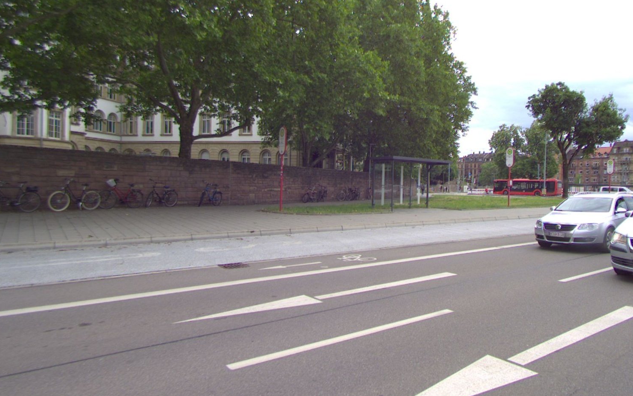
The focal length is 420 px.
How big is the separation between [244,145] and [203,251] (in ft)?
146

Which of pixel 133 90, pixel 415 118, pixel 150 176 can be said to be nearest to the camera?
pixel 150 176

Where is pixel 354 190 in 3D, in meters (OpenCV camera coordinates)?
(3.11, -0.56, 34.00)

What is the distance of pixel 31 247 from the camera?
9563mm

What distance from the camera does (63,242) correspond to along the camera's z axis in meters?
9.87

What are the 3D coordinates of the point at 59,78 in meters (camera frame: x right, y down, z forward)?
(-9.97, -4.48, 17.10)

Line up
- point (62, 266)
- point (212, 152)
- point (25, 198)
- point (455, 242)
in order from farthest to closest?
point (212, 152) > point (25, 198) > point (455, 242) > point (62, 266)

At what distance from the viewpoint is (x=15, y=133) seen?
40426 millimetres

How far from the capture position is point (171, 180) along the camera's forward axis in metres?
19.7

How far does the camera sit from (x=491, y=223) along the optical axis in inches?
685

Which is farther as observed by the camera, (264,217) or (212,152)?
(212,152)

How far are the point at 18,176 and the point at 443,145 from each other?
39699 mm

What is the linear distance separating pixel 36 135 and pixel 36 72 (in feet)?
94.3

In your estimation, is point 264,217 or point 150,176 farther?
point 150,176

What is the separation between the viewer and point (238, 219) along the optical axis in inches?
597

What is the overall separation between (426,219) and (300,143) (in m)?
21.8

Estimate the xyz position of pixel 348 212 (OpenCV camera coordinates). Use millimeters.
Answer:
(1394, 604, 18360)

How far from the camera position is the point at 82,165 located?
16818 mm

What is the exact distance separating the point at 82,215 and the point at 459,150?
4193 cm

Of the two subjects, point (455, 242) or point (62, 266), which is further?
point (455, 242)

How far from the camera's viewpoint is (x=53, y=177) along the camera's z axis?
16074 millimetres

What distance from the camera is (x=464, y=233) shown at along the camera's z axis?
566 inches

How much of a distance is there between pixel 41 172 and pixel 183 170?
5.67 meters
